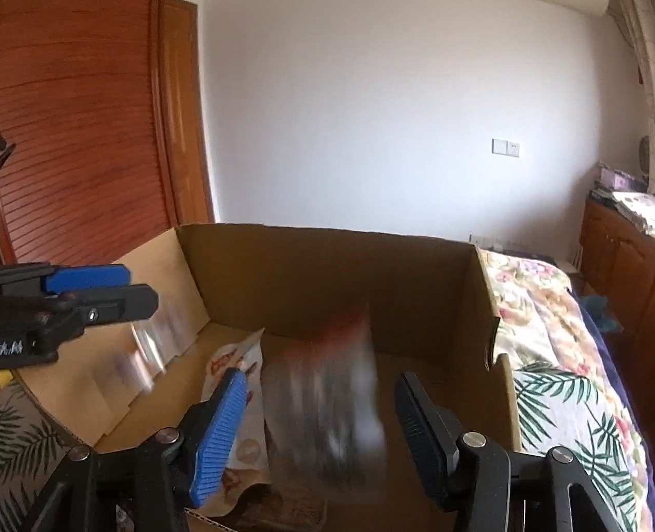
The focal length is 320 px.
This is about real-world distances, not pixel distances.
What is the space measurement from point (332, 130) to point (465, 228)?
39.27 inches

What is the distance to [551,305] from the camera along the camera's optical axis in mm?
807

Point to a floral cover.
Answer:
(561, 364)

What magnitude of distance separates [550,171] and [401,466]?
76.60 inches

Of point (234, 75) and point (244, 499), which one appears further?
point (234, 75)

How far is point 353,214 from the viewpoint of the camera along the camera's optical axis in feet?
6.541

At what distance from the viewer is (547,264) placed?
1.036 metres

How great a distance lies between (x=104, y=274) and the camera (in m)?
0.170

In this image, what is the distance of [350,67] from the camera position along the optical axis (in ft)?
5.251

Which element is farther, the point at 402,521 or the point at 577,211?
the point at 577,211

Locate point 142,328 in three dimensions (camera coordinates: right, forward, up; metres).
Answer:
(-0.182, 0.271, -0.059)

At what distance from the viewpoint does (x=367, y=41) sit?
4.916 ft

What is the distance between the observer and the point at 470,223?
1.788m

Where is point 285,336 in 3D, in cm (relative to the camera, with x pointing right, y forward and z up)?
(-4.5, 33.3, -7.5)

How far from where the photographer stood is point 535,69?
1261 mm

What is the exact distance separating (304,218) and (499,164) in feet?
4.213

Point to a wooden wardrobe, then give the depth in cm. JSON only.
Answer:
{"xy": [70, 131], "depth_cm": 64.8}

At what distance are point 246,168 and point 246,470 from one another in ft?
6.941

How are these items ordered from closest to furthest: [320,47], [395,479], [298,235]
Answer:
[395,479] → [298,235] → [320,47]
